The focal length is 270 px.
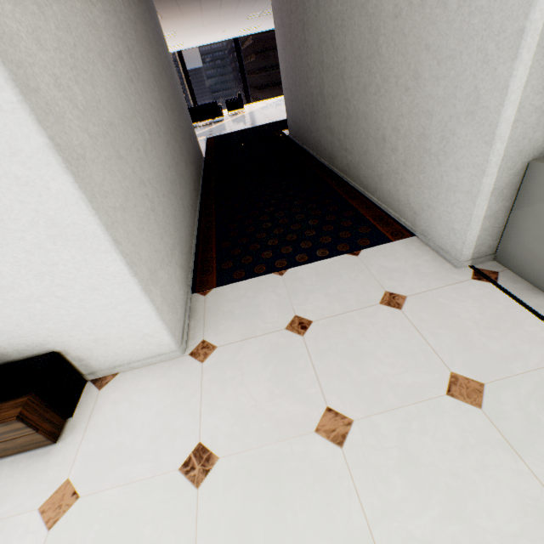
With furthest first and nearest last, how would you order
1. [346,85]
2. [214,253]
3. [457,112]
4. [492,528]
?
[346,85]
[214,253]
[457,112]
[492,528]

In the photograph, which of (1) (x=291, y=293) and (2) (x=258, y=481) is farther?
(1) (x=291, y=293)

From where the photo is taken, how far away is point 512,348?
1629 mm

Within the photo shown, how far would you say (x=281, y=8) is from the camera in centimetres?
506

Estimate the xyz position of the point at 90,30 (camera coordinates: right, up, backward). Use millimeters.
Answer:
(-1264, 1684, -1895)

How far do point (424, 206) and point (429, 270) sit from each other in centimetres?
61

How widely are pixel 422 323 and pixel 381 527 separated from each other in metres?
1.19

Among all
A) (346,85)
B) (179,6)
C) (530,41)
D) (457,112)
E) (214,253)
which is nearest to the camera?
(530,41)

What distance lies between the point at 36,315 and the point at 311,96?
16.2ft

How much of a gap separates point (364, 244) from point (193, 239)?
2020 mm

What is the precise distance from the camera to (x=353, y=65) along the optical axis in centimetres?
306

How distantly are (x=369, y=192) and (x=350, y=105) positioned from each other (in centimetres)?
108

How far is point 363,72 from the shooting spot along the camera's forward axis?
2893 millimetres

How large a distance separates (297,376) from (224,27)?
1330 centimetres

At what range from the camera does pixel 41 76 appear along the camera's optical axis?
121 centimetres

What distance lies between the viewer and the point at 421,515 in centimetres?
114

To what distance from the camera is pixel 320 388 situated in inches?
64.9

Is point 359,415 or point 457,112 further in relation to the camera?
point 457,112

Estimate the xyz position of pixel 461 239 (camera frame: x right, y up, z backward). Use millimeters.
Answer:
(1481, 255, -2121)

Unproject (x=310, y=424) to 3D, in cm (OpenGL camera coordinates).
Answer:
(21, -84, -150)

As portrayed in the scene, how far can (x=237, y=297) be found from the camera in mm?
2457

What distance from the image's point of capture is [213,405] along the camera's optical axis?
1.70m

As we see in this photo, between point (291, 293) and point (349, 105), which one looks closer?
point (291, 293)
